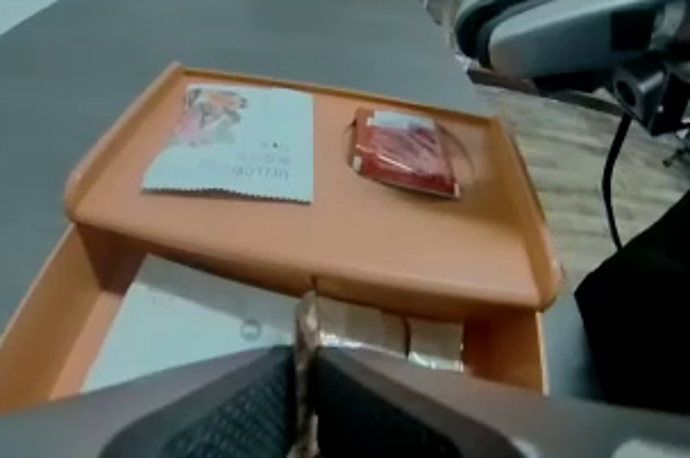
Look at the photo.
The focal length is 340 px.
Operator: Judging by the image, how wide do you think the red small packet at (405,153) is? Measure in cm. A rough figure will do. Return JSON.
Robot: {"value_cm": 6}
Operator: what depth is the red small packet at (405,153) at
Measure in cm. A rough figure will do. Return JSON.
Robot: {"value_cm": 19}
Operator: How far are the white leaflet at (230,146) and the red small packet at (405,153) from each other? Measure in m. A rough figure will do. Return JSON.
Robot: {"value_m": 0.10}
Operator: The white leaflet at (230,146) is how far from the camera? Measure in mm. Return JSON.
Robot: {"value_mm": 178}
